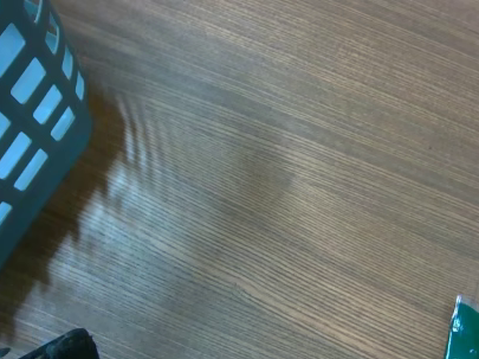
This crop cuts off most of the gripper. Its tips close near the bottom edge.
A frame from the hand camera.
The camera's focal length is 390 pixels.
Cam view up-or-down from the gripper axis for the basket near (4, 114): Up.
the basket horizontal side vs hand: Left.
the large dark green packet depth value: 11in.
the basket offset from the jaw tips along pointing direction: 5in.
